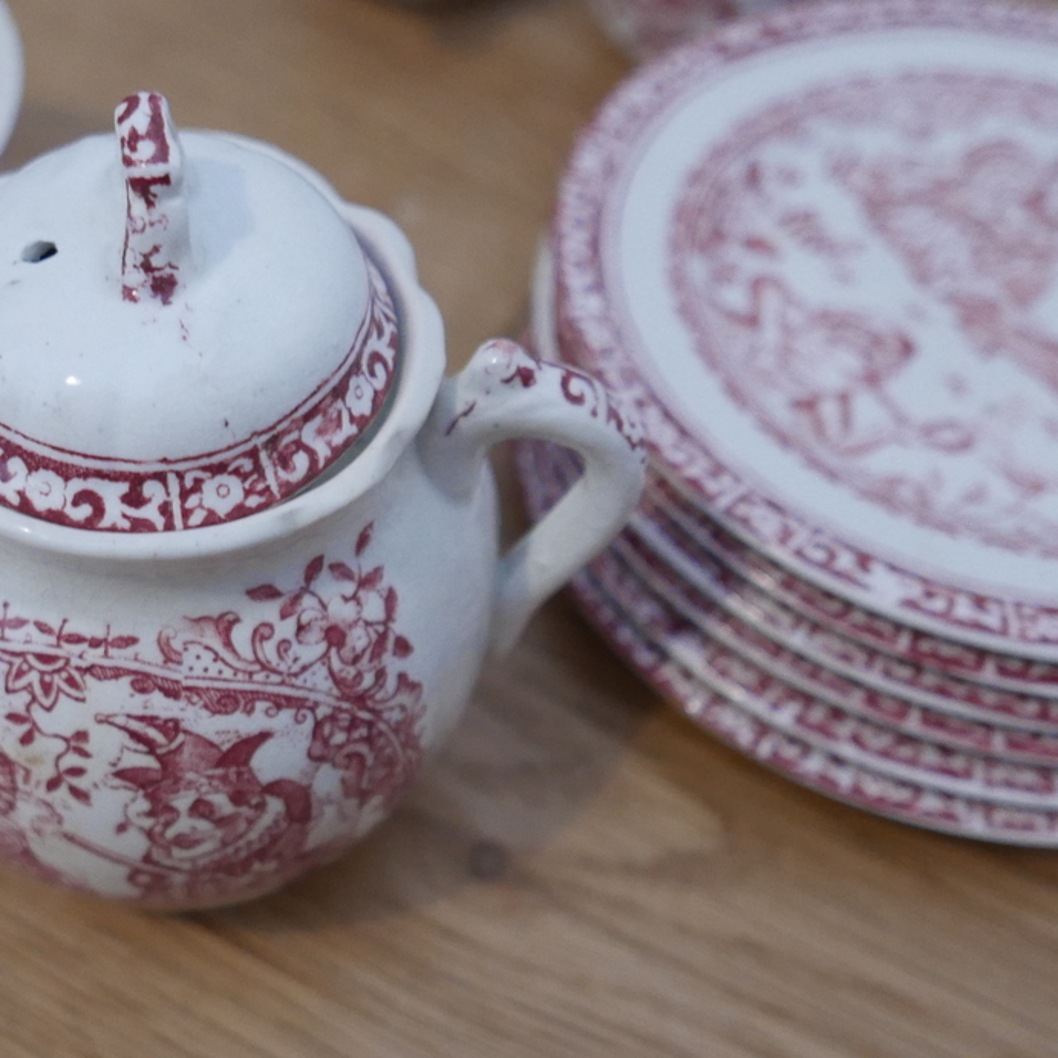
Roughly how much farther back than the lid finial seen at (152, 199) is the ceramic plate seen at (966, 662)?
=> 84 mm.
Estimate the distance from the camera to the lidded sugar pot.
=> The lidded sugar pot sits about 292 mm away.
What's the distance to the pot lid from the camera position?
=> Around 289 mm.
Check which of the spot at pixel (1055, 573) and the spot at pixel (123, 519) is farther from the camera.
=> That would be the spot at pixel (1055, 573).
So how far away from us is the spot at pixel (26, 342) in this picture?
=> Close to 291 mm.
